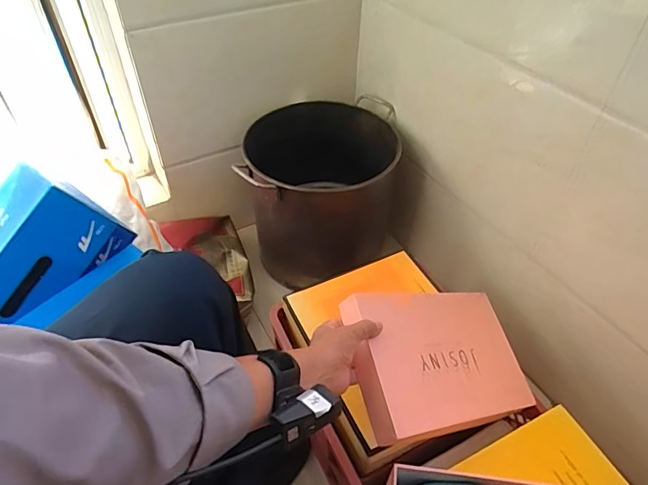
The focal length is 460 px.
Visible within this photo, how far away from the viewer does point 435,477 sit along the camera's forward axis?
1.682 feet

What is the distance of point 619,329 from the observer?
0.730 meters

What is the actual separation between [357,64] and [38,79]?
0.651 metres

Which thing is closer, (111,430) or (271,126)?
(111,430)

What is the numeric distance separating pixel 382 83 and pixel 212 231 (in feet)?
1.680

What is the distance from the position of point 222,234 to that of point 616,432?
83.3 centimetres

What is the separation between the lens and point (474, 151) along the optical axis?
34.09 inches

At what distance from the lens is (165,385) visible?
339 millimetres

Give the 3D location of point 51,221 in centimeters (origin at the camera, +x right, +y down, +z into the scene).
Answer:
(-36.3, -2.8, 60.4)

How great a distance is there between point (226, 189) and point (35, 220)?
1.671 ft

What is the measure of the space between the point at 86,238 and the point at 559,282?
75.9 cm

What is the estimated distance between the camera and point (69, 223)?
2.008 feet

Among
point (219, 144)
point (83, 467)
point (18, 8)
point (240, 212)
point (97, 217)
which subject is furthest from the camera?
point (240, 212)

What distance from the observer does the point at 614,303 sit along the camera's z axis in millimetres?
731

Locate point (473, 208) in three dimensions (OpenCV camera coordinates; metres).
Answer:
(0.297, -0.069, 0.906)

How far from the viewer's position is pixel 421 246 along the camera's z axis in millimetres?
1107

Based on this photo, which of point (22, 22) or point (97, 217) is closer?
point (97, 217)

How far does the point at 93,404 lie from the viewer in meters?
0.281

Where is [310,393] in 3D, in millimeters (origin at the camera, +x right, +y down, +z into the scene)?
(-13, 142, 431)

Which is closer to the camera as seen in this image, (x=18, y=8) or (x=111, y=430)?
(x=111, y=430)

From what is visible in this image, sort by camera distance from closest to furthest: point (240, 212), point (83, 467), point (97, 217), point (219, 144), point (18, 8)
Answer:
point (83, 467)
point (97, 217)
point (18, 8)
point (219, 144)
point (240, 212)

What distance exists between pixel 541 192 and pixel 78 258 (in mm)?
721

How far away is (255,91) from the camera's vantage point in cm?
96.7
